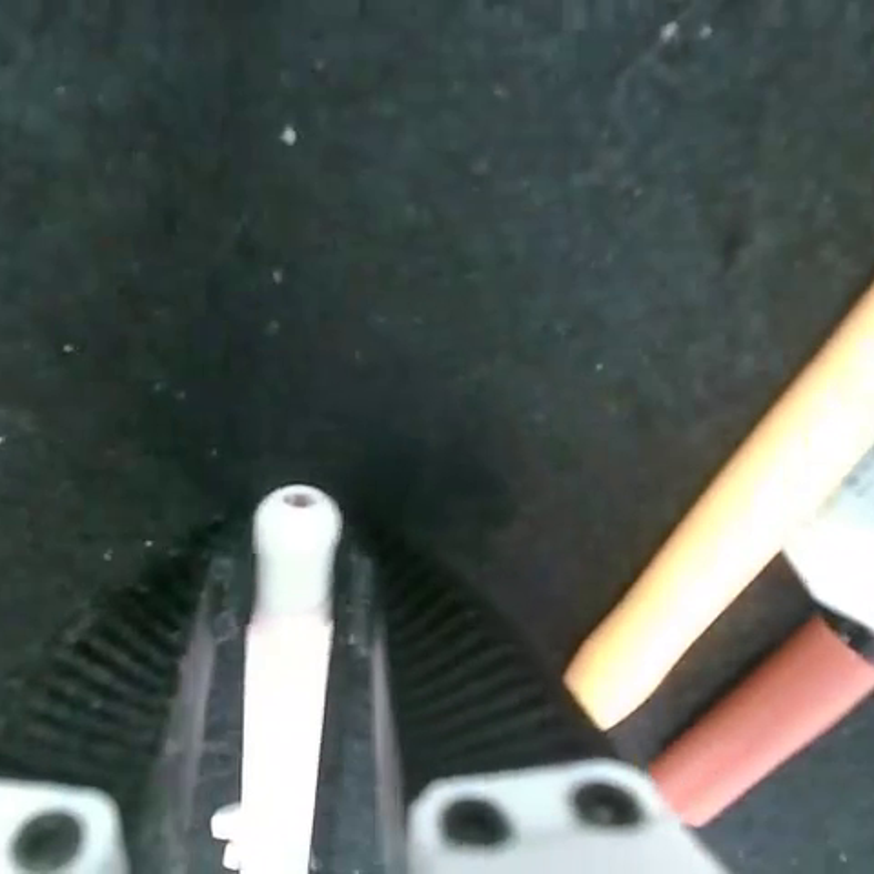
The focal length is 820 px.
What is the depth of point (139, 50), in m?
0.087
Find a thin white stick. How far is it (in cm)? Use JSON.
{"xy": [295, 528], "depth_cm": 11.6}
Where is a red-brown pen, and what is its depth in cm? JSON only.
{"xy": [774, 727], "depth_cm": 13.1}
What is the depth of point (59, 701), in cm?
9.2
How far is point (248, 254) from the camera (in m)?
0.097
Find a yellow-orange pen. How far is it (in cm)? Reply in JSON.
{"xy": [774, 494], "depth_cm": 11.0}
